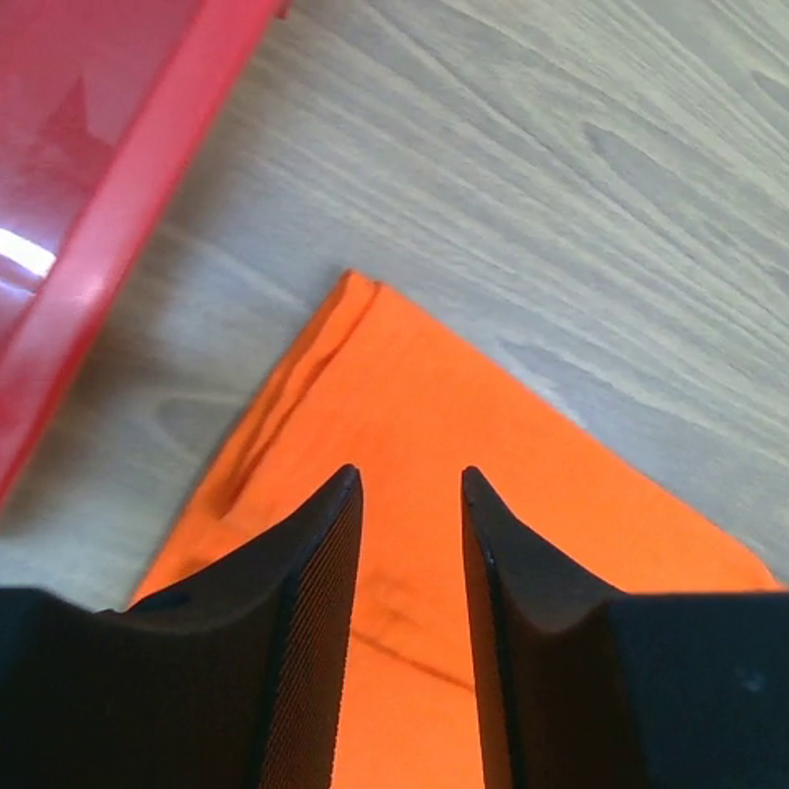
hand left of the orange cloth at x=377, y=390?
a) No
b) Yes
a
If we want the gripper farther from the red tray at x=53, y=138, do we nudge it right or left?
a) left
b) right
b
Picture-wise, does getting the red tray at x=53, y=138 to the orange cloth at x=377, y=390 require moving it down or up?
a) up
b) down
b
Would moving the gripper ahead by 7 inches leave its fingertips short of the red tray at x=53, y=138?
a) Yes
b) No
b
